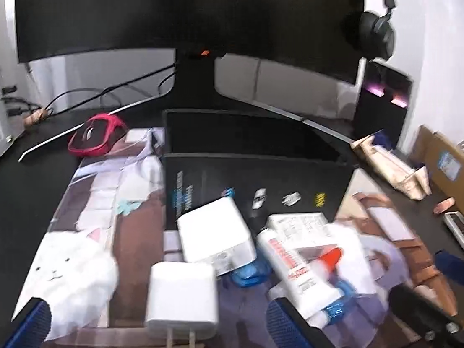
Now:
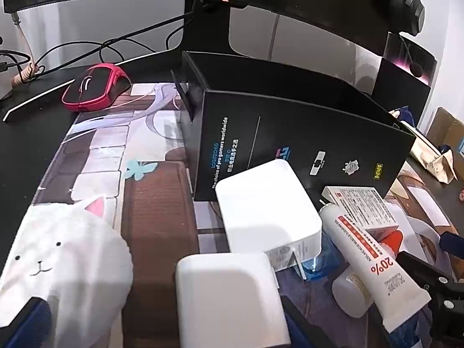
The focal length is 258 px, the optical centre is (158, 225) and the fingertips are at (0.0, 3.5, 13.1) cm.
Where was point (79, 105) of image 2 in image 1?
[82, 153]
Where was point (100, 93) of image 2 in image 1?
[100, 142]
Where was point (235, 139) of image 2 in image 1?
[190, 186]
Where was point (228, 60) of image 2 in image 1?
[197, 117]
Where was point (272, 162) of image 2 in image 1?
[219, 200]
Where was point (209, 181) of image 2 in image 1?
[173, 217]
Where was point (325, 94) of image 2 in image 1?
[283, 137]
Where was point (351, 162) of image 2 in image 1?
[290, 195]
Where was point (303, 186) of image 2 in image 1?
[245, 216]
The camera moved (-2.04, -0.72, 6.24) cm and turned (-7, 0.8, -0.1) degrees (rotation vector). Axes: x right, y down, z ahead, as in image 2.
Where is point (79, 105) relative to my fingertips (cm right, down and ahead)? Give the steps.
Same point in image 1: (82, 153)
Lens distortion: too large to triangulate
Depth by eye ≈ 25.0 cm
Right of the camera ≈ -8.7 cm
Down from the camera ≈ -13.0 cm
From the fingertips = (right, down, depth) - fingertips = (-8.7, -13.0, 25.0) - (0.0, 3.5, 13.1) = (-8.7, -16.5, 11.9) cm
Is that point where the fingertips would close? no
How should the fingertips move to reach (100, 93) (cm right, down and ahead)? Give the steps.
Same point in image 1: (100, 142)
Lens distortion: too large to triangulate
Depth by eye ≈ 24.8 cm
Right of the camera ≈ -6.3 cm
Down from the camera ≈ -14.2 cm
From the fingertips = (right, down, depth) - fingertips = (-6.3, -14.2, 24.8) - (0.0, 3.5, 13.1) = (-6.3, -17.7, 11.7) cm
Is that point where the fingertips would close? no
